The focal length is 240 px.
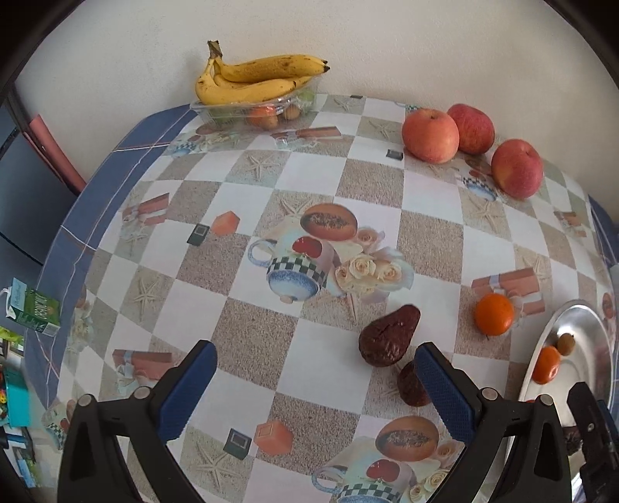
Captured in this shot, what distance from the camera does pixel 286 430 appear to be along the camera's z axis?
14.8 cm

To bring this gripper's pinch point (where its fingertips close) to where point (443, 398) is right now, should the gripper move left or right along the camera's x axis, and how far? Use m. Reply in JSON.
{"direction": "right", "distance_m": 0.052}

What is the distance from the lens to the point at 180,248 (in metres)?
0.218

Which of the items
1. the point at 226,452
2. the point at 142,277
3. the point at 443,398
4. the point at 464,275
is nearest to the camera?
the point at 443,398

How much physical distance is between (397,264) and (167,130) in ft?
1.581

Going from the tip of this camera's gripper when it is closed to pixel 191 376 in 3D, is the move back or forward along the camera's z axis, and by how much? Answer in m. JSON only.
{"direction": "back", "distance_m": 0.050}

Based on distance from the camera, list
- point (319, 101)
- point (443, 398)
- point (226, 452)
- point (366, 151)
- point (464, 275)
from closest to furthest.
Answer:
point (443, 398) → point (226, 452) → point (464, 275) → point (366, 151) → point (319, 101)

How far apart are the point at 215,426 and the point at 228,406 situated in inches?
0.94

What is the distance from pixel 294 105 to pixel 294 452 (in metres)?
0.371

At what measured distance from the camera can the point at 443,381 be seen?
77 mm

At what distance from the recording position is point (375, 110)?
295 mm

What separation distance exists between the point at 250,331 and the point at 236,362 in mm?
28

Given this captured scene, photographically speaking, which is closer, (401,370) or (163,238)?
(401,370)

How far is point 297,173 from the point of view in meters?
0.242

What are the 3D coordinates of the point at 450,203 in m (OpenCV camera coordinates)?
(0.141, -0.071, 0.209)

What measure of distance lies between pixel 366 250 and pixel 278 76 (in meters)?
0.268

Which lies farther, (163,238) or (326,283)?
(163,238)

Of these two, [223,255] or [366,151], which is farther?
[366,151]

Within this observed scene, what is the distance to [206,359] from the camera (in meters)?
0.095

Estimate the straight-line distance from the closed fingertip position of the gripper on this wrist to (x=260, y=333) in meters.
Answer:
0.066

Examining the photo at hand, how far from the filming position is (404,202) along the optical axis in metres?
0.214

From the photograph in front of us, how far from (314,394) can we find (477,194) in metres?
0.266

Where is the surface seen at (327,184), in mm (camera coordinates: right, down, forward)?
(14, -89, 231)

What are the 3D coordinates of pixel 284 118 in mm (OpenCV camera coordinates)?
(-43, -221, 289)

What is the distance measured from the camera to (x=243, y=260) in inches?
8.12

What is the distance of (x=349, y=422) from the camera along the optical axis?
148mm

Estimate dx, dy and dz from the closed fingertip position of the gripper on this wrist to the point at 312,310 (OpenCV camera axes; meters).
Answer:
(0.000, -0.005, 0.055)
